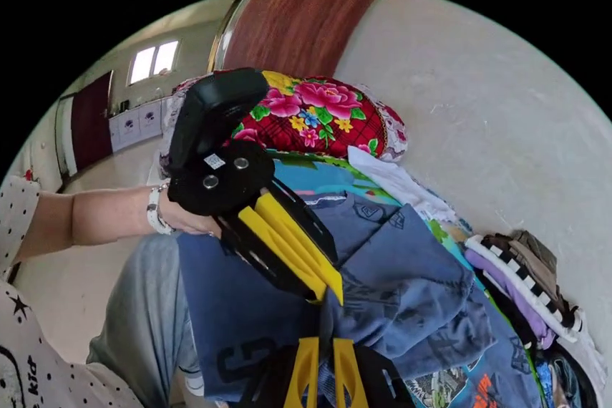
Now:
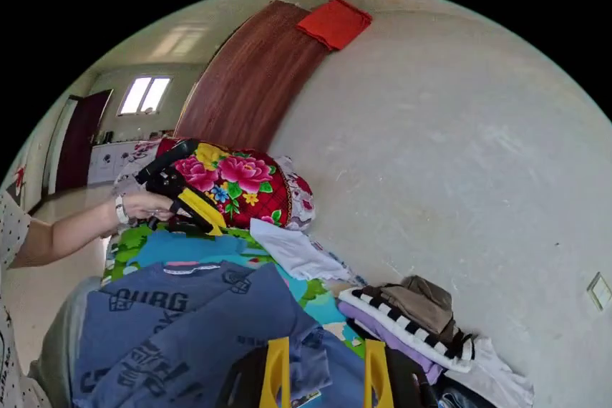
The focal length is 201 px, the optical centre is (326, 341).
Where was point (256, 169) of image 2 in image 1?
[341, 95]
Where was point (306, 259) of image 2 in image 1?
[418, 196]
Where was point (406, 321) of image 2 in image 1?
[532, 282]
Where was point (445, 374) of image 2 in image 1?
[557, 340]
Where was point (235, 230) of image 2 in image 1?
[332, 159]
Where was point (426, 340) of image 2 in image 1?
[547, 305]
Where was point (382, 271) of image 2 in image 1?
[489, 219]
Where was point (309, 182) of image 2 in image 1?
[398, 111]
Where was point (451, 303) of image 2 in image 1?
[556, 267]
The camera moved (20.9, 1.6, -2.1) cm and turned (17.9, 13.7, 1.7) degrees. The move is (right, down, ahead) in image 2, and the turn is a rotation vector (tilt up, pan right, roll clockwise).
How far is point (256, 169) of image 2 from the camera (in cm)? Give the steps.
Match in image 1: (341, 95)
Lens distortion: too large to triangulate
Estimated depth ≈ 65.4 cm
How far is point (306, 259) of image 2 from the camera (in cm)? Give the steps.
Match in image 1: (418, 196)
Lens distortion: too large to triangulate
Estimated depth ≈ 69.3 cm
